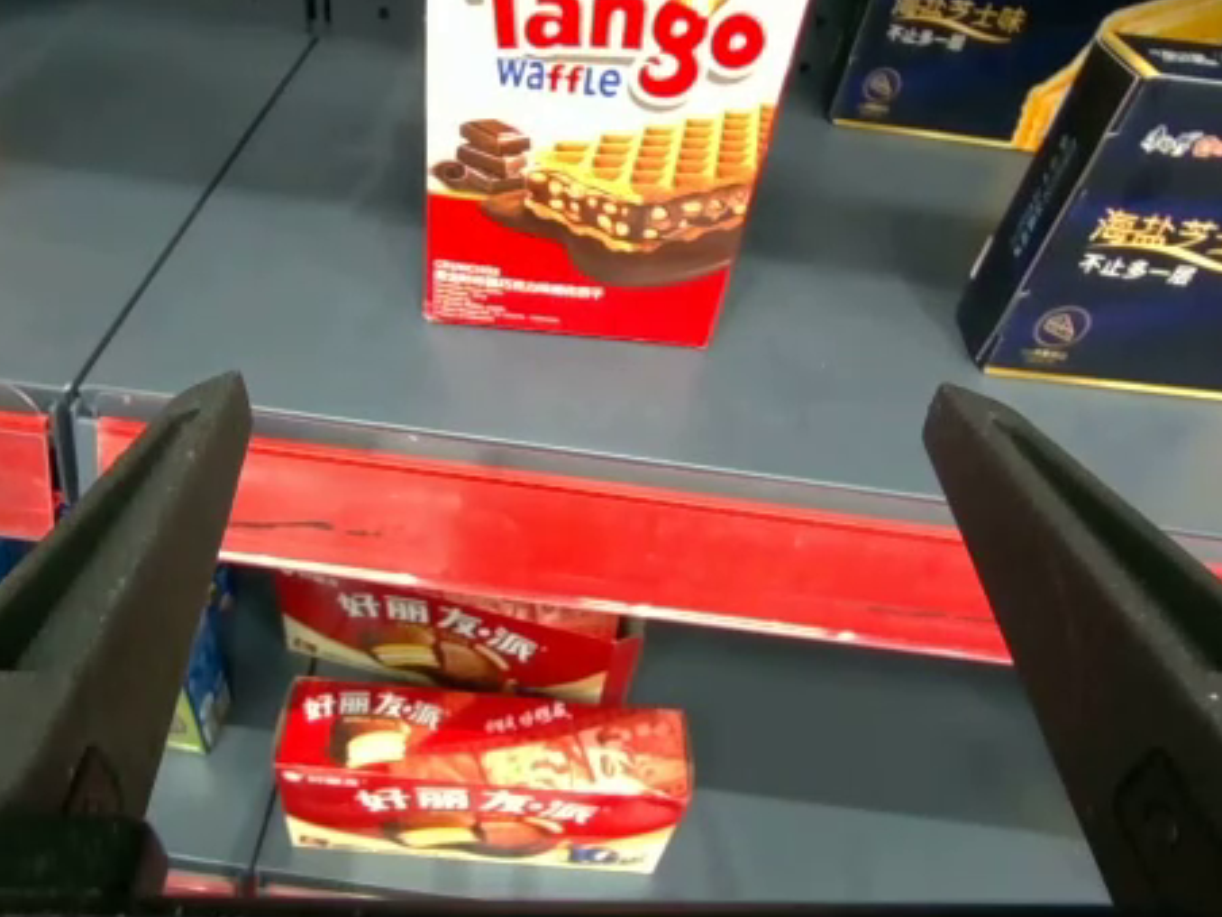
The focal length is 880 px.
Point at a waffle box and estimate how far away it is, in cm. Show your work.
Pixel: (601, 133)
Edge pixels: (428, 146), (769, 146)
Apparent span = 769 − 428 = 341 px
Real span ≈ 9.6 cm
Depth = focal length × real span ÷ apparent span = 880 × 9.6 ÷ 341 = 24.8 cm
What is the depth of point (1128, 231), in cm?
26.5
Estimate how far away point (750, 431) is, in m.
0.27
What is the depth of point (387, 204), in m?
0.35
